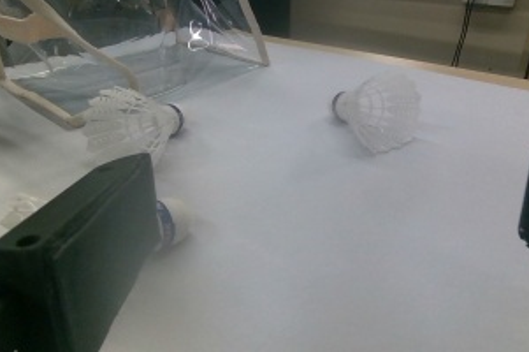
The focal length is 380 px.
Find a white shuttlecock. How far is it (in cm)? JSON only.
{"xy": [376, 108], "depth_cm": 31.0}
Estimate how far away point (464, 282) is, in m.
0.184
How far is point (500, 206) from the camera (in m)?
0.233
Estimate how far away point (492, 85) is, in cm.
41.5
